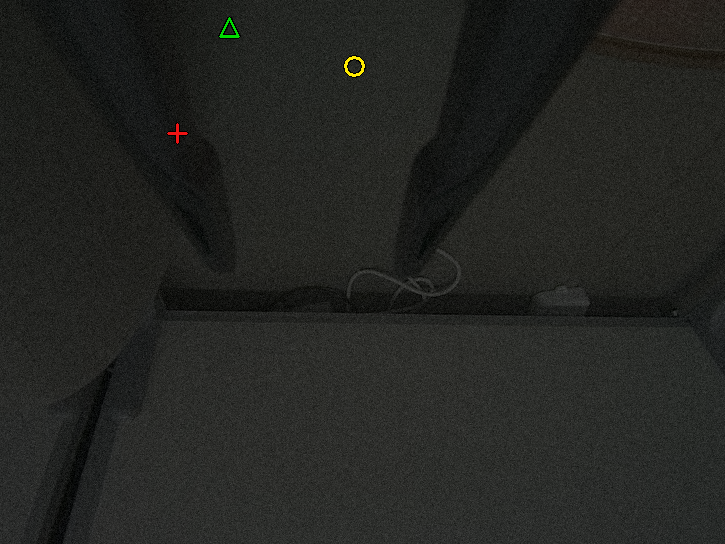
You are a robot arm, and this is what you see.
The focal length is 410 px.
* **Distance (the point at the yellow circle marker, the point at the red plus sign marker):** 16.3in
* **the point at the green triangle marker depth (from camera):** 15.3in
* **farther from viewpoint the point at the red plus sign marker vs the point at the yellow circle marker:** the point at the yellow circle marker
